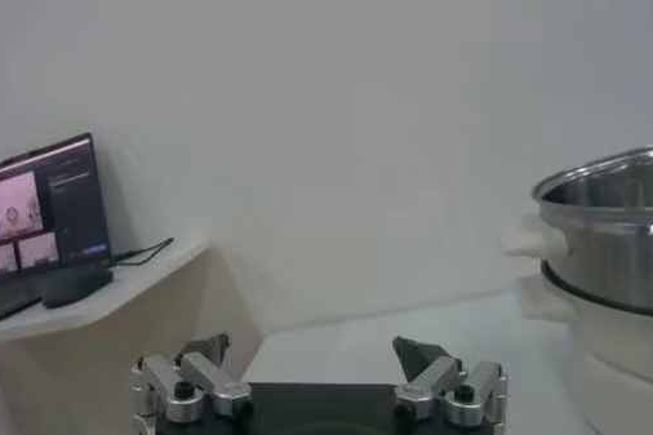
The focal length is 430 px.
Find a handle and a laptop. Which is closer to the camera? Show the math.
Handle: at (533, 239), depth ≈ 33.8 cm
Laptop: at (31, 198), depth ≈ 87.1 cm
Compare the depths: 33.8 < 87.1
Closer to the camera: handle
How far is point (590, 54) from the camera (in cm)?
61.7
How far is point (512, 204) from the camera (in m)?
0.68
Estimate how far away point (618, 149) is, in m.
0.63
